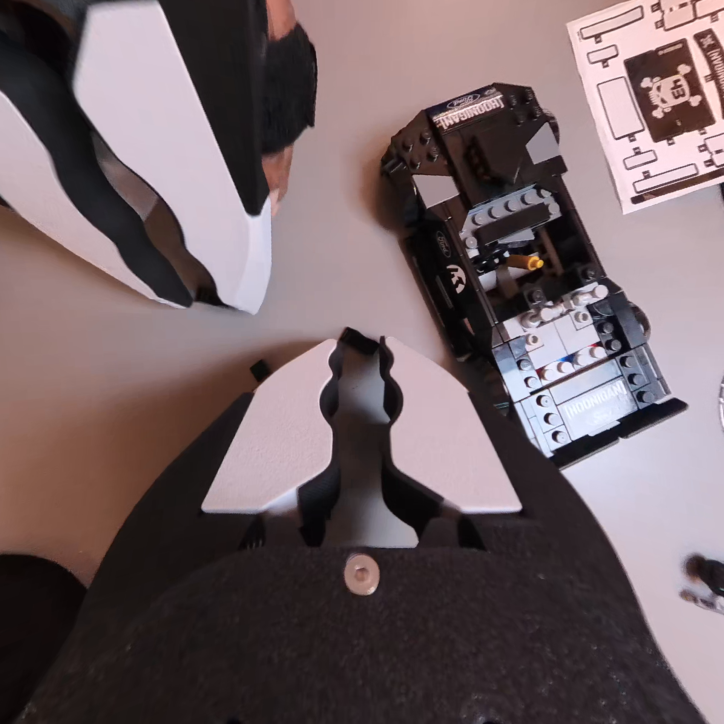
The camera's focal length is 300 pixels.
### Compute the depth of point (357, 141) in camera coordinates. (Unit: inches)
6.1

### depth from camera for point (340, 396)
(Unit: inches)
5.8

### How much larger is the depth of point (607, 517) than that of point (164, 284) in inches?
1.2

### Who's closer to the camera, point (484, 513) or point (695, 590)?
point (484, 513)

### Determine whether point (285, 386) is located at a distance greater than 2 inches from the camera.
yep

